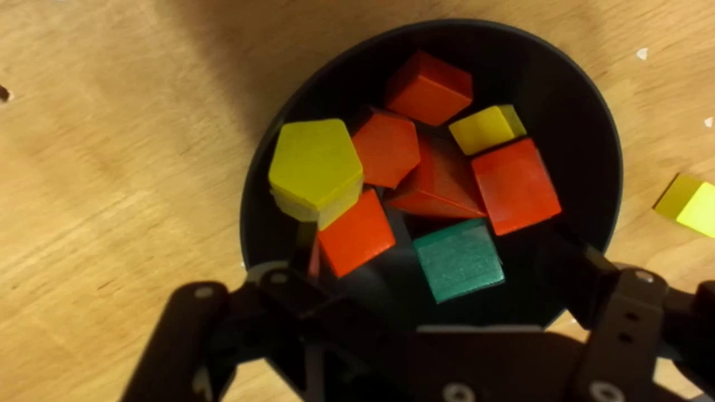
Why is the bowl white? The bowl isn't white; it's black.
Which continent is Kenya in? Kenya is in Africa.
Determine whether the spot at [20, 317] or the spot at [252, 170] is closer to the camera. Measured from the camera, the closer of the spot at [20, 317] and the spot at [252, 170] is the spot at [252, 170].
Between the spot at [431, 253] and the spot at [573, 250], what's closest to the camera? The spot at [431, 253] and the spot at [573, 250] differ in depth, and the closer of them is the spot at [573, 250].
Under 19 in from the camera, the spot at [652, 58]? Yes.
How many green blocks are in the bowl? Just one
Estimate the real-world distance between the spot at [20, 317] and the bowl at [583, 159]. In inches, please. Going straight from the spot at [20, 317] to the bowl at [583, 159] covers 12.6 in.
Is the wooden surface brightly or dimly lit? Brightly
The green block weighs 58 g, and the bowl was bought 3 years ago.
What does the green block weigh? 58 g
